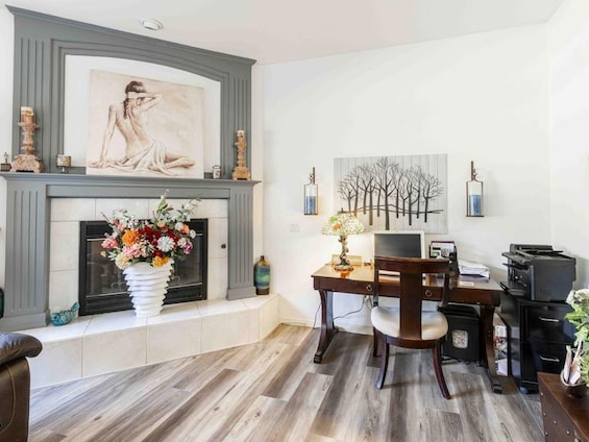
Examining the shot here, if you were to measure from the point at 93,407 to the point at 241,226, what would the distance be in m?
1.82

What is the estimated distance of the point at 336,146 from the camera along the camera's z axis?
3.04 m

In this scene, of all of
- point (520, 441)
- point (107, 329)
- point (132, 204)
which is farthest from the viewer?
point (132, 204)

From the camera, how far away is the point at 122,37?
104 inches

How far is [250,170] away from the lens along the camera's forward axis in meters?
3.16

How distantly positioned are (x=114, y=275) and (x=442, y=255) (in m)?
2.98

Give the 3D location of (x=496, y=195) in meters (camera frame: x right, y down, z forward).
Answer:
(1.79, -0.23, 2.60)

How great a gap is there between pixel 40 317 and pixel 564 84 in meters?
4.50

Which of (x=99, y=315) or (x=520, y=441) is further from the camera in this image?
(x=99, y=315)

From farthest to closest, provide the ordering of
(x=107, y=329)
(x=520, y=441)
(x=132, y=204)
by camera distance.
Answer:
(x=132, y=204) > (x=107, y=329) > (x=520, y=441)

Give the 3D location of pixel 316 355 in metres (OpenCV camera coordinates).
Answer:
(0.18, 1.13, 2.41)

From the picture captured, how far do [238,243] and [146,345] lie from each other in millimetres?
1218

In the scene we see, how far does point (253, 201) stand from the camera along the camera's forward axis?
3.18 metres

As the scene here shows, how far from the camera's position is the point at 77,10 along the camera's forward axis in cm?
232

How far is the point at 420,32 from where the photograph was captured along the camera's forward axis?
8.63 feet

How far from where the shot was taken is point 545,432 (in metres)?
1.39

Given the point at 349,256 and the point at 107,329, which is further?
the point at 349,256

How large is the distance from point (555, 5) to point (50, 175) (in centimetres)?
421

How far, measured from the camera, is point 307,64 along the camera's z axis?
123 inches

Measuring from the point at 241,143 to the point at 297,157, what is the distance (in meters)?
0.62

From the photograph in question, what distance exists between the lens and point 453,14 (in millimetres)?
2375

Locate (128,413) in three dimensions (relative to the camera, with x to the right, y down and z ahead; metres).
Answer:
(-1.04, 1.20, 1.78)

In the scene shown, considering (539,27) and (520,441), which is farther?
(539,27)
